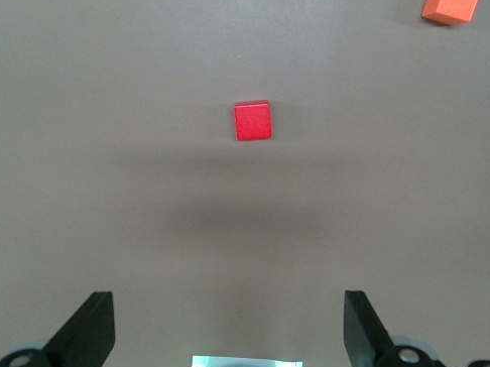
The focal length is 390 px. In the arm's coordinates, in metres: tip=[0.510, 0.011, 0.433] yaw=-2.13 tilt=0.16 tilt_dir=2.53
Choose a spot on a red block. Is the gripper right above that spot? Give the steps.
Red block: at (252, 115)
Going straight down, the gripper lands at: (248, 126)
Error right in the picture: about 0.006 m
Error up in the picture: about 0.015 m
Picture right, in the arm's axes = (cos(yaw), sin(yaw)) = (cos(-2.13), sin(-2.13)) = (-0.531, -0.848)
Picture up, in the arm's axes = (-sin(yaw), cos(yaw)) = (0.848, -0.531)
Move = error right * picture right + error up * picture up = 0.006 * (-0.531, -0.848) + 0.015 * (0.848, -0.531) = (0.010, -0.013) m
New position = tip + move = (0.510, 0.011) + (0.010, -0.013) = (0.520, -0.002) m
Length of the move = sqrt(0.010^2 + (-0.013)^2) = 0.016 m
Lined up (within 0.02 m)? 0.016 < 0.02, so yes
